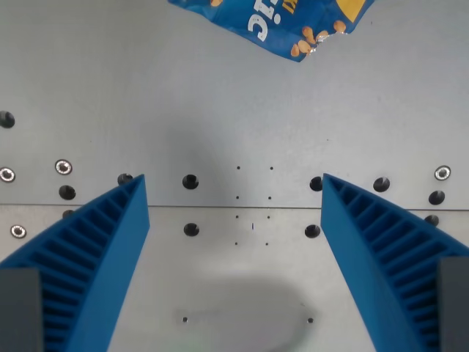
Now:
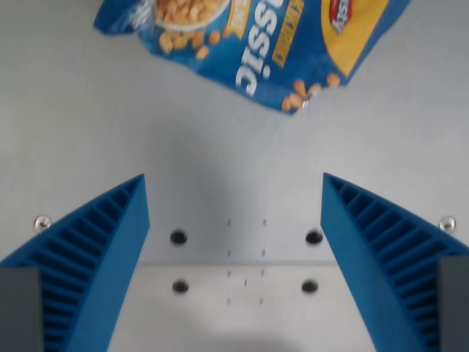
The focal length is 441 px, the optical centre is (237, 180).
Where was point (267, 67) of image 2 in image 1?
[277, 15]
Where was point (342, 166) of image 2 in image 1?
[345, 114]
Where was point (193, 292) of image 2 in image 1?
[203, 235]
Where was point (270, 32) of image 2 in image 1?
out of view
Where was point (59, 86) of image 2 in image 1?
[82, 33]
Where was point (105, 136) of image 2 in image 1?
[124, 82]
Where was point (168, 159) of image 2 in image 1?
[183, 106]
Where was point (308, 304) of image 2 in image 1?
[311, 249]
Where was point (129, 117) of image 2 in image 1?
[147, 64]
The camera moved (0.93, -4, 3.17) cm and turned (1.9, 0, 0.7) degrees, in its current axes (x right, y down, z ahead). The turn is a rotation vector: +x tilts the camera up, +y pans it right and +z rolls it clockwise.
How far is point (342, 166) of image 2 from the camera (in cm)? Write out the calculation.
In image 1: (345, 114)
Lens distortion: small
Without the rotation = (345, 114) rotated by (-1.9, 0, -0.7) degrees = (344, 128)
Disparity in y = 128 − 166 = -38 px
Pixels from centre = 128 − 180 = -52 px
Depth = (focal length × move down − pixels from centre × move ahead) ÷ disparity = (441 × (-4) − (-52) × 3.17) ÷ (-38) = (-1764 − (-164.84)) ÷ (-38) = -1599.16 ÷ (-38) = 42.1 cm
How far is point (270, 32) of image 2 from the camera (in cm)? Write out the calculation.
In image 1: out of view, so can't triangulate
Estimated depth ≈ 36.4 cm
